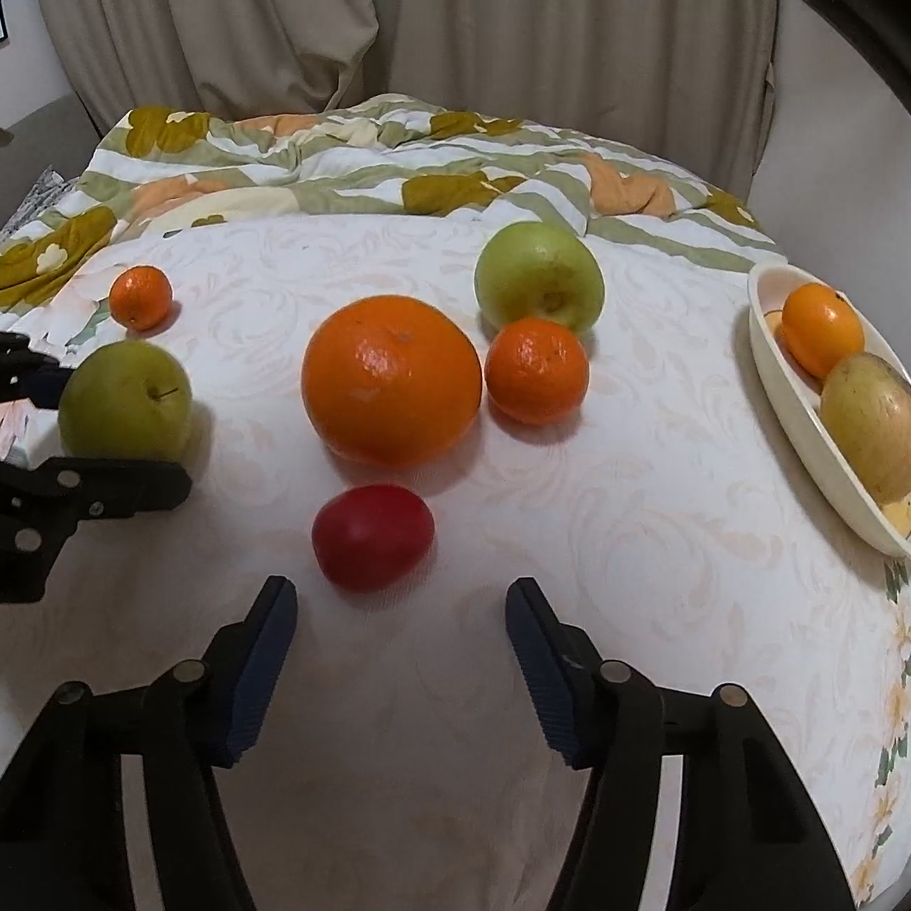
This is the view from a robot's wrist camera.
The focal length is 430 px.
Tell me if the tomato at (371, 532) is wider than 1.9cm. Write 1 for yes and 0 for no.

1

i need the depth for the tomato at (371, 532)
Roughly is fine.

0.11m.

